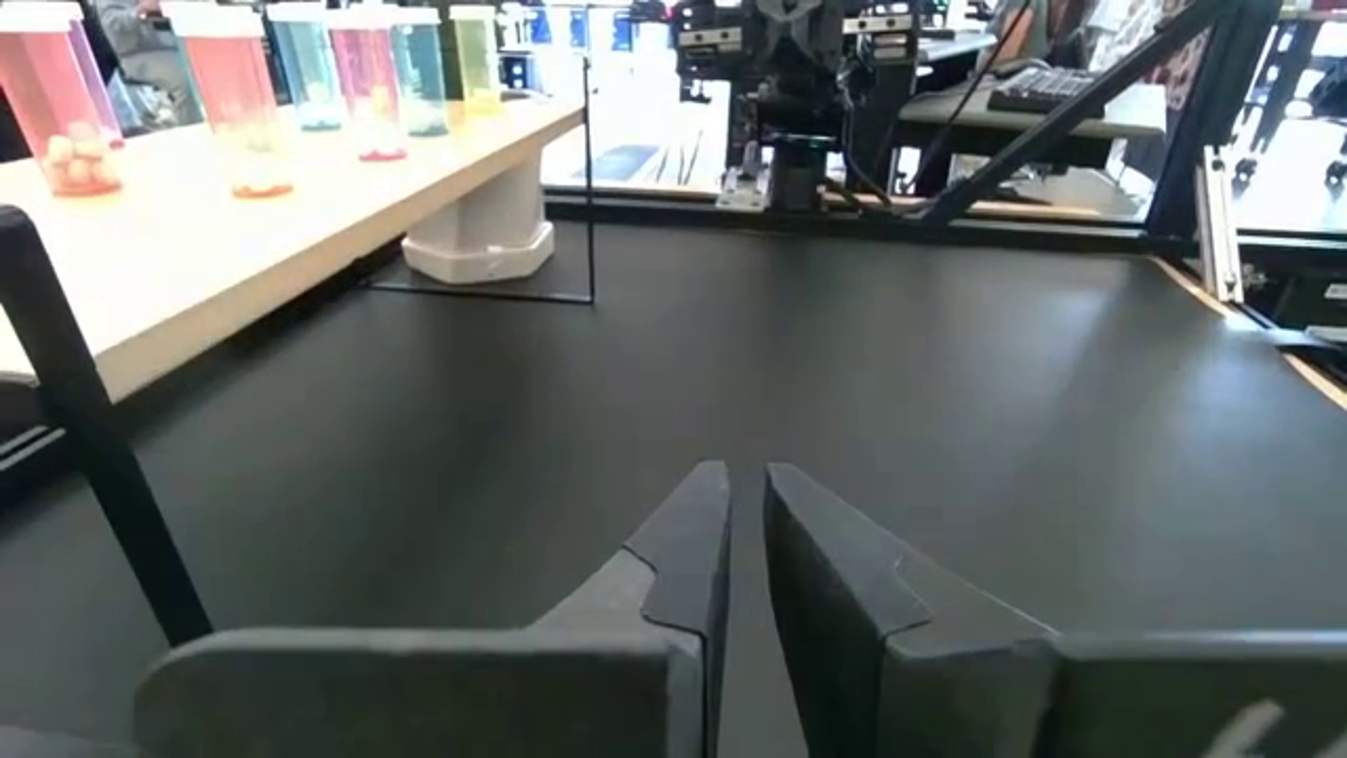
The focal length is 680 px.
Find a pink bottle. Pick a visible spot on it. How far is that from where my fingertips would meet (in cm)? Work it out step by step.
Where the fingertips would meet: at (742, 504), depth ≈ 11.0 cm
Pink bottle: at (382, 129), depth ≈ 30.8 cm
Forward = object depth − fingertip depth = 30.8 − 11.0 = 19.8 cm
Right of the fingertips ≈ -14.5 cm
Down from the fingertips ≈ -13.5 cm
Total distance = √(forward² + right² + down²) = √(19.8² + (-14.5)² + (-13.5)²) = 28.0 cm
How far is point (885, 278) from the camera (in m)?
0.588
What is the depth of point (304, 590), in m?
0.278
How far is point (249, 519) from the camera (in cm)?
31.5
